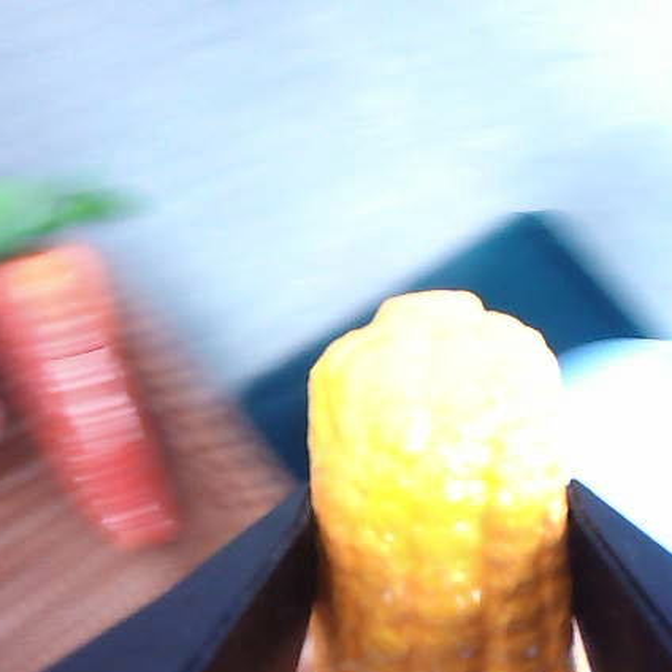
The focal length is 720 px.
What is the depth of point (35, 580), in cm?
32.3
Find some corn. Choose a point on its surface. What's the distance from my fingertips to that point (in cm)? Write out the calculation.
Where the fingertips would meet: pixel (448, 501), depth ≈ 12.3 cm
Corn: pixel (439, 495), depth ≈ 8.9 cm
Forward = object depth − fingertip depth = 8.9 − 12.3 = -3.4 cm
Right of the fingertips ≈ -0.1 cm
Down from the fingertips ≈ -0.9 cm
Total distance = √(forward² + right² + down²) = √((-3.4)² + (-0.1)² + (-0.9)²) = 3.5 cm
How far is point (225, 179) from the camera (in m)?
0.458
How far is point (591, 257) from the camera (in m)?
0.518
